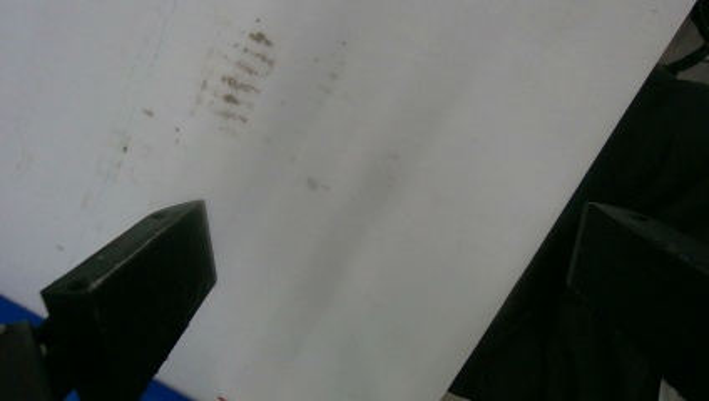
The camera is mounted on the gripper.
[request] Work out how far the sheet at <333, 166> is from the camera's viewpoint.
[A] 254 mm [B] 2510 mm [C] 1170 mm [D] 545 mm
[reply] A
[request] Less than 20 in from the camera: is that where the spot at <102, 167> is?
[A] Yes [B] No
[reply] A
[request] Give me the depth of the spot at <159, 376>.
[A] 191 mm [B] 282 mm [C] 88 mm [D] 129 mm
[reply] B
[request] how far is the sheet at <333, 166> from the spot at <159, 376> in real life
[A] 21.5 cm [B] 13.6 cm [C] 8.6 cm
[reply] A
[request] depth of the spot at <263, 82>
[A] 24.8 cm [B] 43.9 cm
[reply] A
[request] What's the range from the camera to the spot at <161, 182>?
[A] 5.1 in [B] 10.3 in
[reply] B
